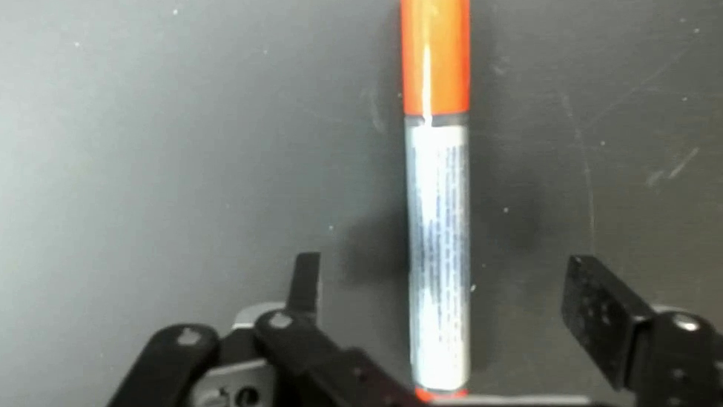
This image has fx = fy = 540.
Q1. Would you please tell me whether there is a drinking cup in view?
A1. No, there is no drinking cup in view.

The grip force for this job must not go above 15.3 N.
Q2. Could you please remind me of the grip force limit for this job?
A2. The grip force limit for this job is 15.3 N.

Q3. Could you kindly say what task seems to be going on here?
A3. The gripper seems to be getting into position to pick up a marker.

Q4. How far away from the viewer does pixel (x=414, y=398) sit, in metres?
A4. 0.088 m

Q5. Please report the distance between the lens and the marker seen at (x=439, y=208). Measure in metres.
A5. 0.156 m

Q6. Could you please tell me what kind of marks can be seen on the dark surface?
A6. Light scratches and small specks.

